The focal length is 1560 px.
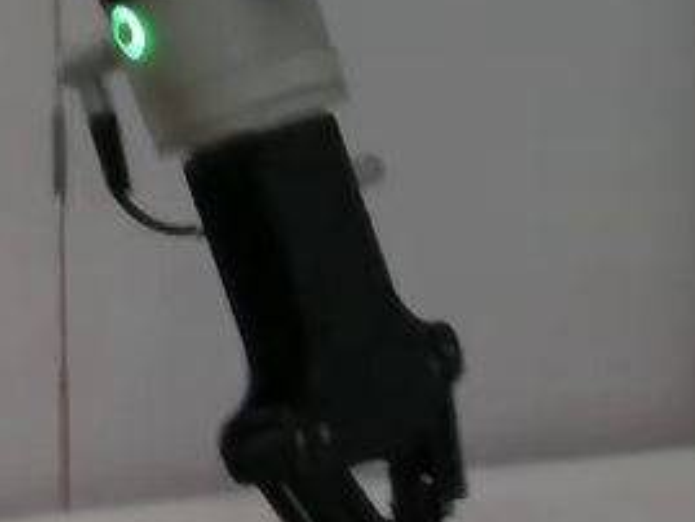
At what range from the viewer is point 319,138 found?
1.325ft

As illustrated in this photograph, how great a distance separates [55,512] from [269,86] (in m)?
0.514

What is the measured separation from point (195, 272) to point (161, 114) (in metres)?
0.456

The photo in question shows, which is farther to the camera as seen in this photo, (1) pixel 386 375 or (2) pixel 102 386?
(2) pixel 102 386

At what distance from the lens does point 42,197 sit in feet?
2.717

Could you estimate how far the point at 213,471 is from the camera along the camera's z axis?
87.7 centimetres

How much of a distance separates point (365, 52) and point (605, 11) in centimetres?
14.2

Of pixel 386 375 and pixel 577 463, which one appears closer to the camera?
pixel 386 375

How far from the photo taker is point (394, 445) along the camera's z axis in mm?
411

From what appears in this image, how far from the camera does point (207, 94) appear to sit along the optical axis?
0.392 metres

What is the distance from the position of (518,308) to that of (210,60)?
53.3 cm

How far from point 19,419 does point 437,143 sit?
0.863 feet

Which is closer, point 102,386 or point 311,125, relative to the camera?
point 311,125

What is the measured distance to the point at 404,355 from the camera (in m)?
0.414

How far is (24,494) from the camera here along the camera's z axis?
0.855 m

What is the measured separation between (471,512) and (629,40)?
0.281 meters

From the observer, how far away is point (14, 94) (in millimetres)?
814

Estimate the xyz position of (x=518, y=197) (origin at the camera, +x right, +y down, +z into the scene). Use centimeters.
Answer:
(9.7, -3.6, 88.8)

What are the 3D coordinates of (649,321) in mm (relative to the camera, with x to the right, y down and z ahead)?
(179, 37, 921)

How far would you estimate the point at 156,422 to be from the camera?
0.866 meters

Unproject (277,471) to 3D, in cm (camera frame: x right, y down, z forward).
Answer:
(-1.7, 5.2, 39.8)
